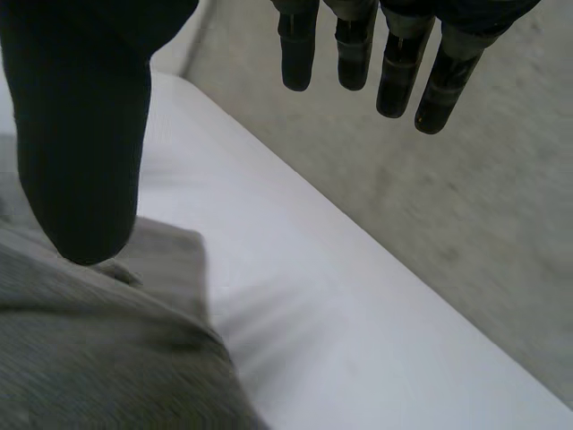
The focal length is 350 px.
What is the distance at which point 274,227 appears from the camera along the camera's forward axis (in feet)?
1.75

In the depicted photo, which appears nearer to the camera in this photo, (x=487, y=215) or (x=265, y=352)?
(x=265, y=352)

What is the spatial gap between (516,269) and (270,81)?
60.5 cm

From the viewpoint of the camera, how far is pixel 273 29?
77.2 cm

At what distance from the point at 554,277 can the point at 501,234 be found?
0.10 meters

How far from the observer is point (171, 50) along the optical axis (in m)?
0.86

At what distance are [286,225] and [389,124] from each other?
287mm

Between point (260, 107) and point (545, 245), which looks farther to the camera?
point (260, 107)

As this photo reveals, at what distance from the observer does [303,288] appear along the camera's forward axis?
45.7 cm

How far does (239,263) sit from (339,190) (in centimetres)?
36.3

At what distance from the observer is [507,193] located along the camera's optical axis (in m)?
0.57

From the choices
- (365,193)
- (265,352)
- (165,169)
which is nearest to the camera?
(265,352)

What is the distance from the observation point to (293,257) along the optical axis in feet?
1.63

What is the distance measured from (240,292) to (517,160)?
1.580 ft

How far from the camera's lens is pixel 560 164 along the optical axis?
0.53 metres

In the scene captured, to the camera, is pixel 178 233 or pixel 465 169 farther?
pixel 465 169

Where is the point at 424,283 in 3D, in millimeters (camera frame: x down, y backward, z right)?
(133, -653, 263)

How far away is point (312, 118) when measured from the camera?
747 millimetres

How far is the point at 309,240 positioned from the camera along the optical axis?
1.826ft

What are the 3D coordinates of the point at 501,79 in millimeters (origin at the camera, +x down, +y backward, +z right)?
(-211, -556, 348)

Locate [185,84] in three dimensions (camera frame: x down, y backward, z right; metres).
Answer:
(-0.324, -0.895, -0.248)

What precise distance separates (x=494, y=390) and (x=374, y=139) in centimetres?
45.2

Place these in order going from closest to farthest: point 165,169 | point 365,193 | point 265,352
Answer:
1. point 265,352
2. point 165,169
3. point 365,193
